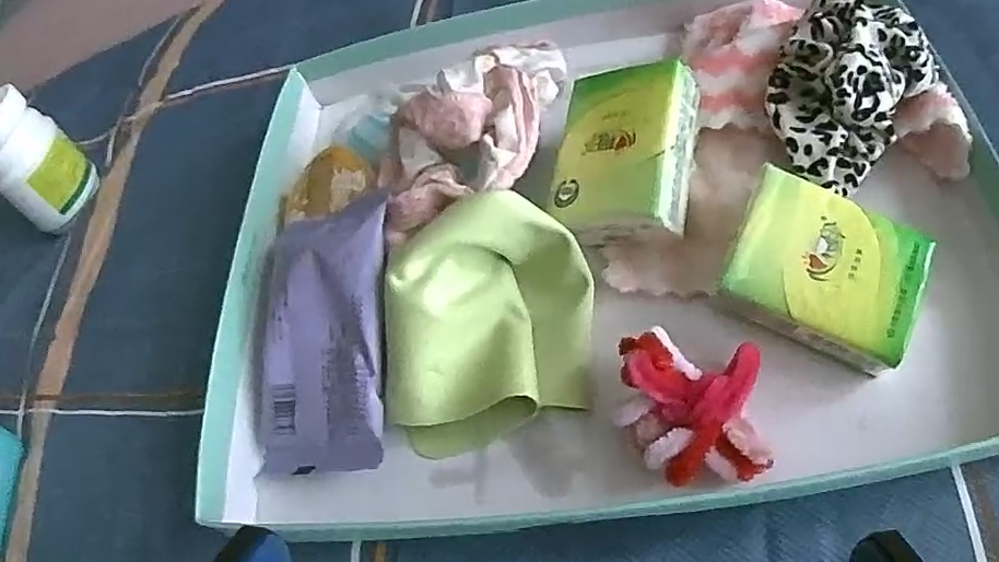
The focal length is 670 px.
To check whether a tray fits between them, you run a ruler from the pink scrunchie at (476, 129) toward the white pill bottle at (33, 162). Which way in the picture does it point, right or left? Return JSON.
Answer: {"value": "left"}
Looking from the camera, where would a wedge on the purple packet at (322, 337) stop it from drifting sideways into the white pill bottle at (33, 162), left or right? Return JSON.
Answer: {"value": "left"}
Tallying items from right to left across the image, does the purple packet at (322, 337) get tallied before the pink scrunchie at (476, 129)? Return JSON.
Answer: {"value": "no"}
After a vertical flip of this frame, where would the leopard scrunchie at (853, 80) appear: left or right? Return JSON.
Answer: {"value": "right"}
